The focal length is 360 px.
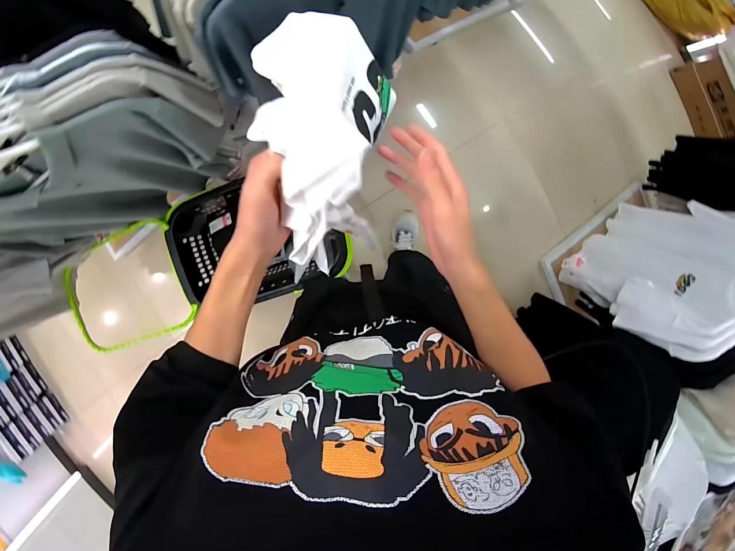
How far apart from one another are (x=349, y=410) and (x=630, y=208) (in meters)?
1.310

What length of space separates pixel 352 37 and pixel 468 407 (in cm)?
40.8

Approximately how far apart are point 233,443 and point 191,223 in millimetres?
895

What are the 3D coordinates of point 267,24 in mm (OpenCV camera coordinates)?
(-124, -365, 404)

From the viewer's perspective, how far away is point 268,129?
27.8cm

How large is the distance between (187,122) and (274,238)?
0.345 metres

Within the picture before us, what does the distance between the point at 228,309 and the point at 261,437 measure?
147 millimetres

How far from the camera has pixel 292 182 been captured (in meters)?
0.276

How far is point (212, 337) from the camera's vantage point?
1.160 ft

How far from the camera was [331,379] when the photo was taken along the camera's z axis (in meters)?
0.334

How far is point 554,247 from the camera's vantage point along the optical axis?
4.874 feet

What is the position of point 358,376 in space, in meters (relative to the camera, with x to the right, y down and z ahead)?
(-0.008, 0.100, 0.345)

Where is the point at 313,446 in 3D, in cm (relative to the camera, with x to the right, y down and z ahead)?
(-3.8, 13.1, 25.0)

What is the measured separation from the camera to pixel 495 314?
37.8 centimetres

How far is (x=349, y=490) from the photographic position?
0.214 metres

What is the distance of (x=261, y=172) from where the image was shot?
0.938 ft

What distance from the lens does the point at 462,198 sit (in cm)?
35.7
